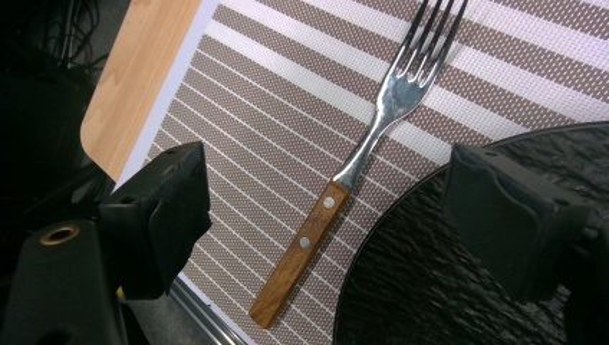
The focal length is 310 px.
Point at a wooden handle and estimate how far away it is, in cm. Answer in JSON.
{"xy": [267, 306], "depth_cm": 18.3}
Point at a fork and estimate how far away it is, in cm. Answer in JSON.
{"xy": [411, 75], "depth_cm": 16.2}
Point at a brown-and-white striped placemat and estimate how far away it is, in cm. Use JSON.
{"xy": [273, 97], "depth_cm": 19.6}
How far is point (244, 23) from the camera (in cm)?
20.6
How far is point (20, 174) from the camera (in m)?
1.01
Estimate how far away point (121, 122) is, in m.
0.28
